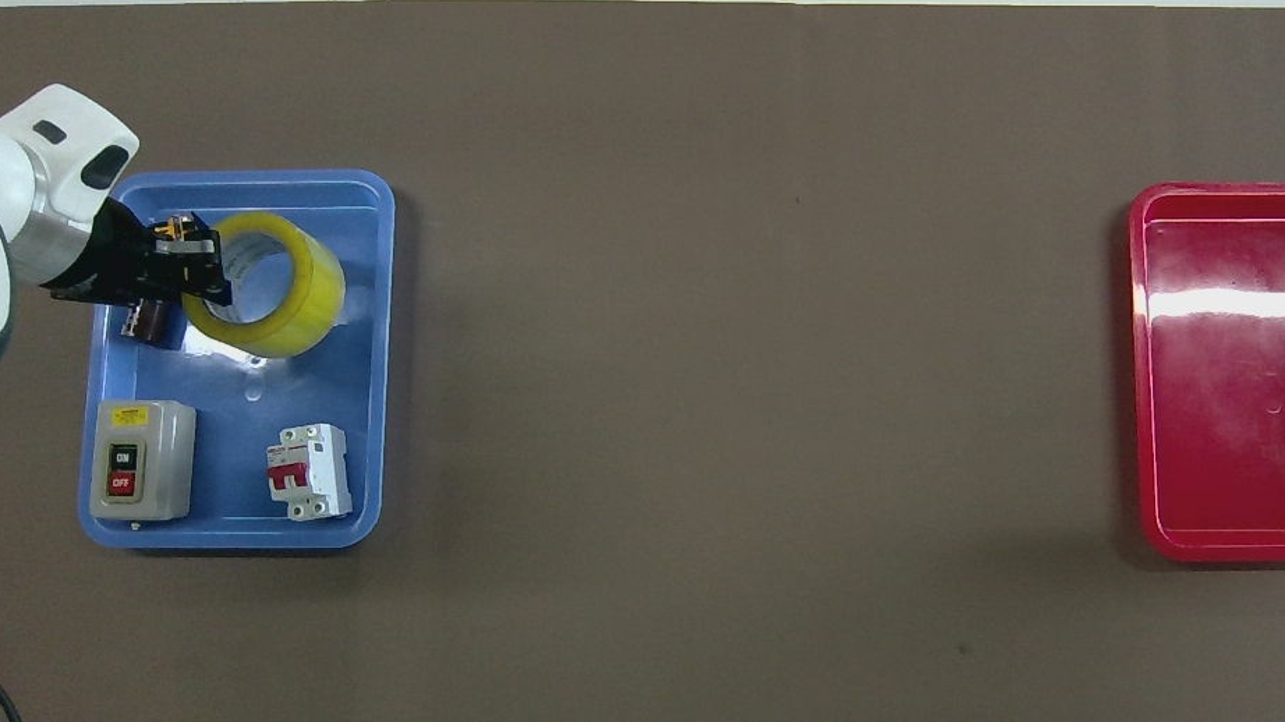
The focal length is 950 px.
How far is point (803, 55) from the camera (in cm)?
88.9
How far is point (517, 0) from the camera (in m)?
0.894
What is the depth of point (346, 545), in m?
0.815
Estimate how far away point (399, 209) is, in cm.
85.5
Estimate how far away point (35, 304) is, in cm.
87.5
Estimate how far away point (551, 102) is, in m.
0.888
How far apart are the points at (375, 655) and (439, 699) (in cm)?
6.6
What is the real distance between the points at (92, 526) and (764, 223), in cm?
63.7
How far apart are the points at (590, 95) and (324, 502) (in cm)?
43.2
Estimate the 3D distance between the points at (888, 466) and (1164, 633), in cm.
28.2
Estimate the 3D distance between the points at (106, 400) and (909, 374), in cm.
69.9
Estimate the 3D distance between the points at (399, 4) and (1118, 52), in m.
0.675
